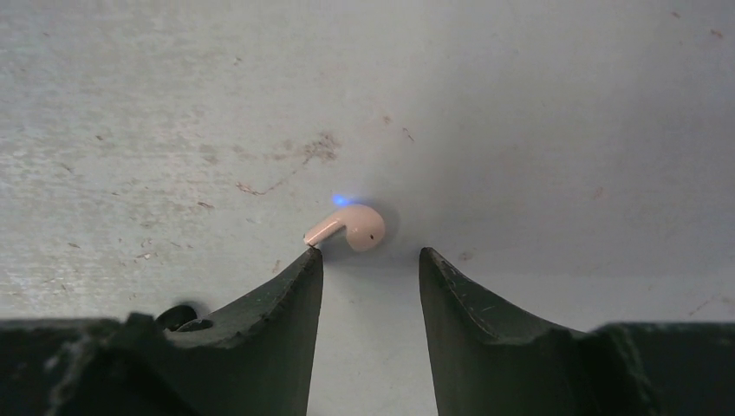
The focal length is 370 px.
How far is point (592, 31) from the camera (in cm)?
11.1
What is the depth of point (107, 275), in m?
0.160
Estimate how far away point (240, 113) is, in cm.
12.6
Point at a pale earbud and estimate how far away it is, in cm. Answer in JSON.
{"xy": [358, 218], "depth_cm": 13.9}
